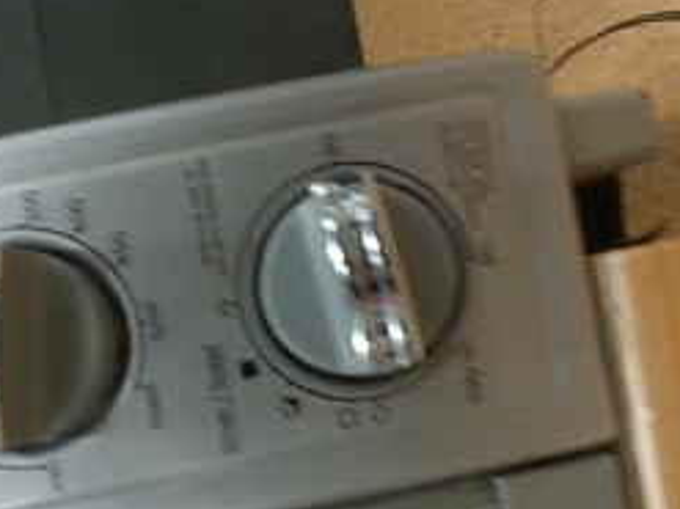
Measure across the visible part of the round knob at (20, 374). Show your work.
Physical span ≈ 3.3 cm
Edges: (20, 248), (20, 449)
Span in pixels = 449 - 248 = 201 px
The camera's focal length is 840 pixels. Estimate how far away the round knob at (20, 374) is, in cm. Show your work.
Depth = focal length · physical span / span in pixels = 840 · 3.3 / 201 = 13.8 cm
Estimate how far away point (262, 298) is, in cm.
15.1
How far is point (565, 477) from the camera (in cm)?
15.7
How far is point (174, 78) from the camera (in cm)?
51.2
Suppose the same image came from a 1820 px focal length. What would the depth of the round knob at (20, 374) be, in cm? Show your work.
Depth = focal length · physical span / span in pixels = 1820 · 3.3 / 201 = 29.9 cm
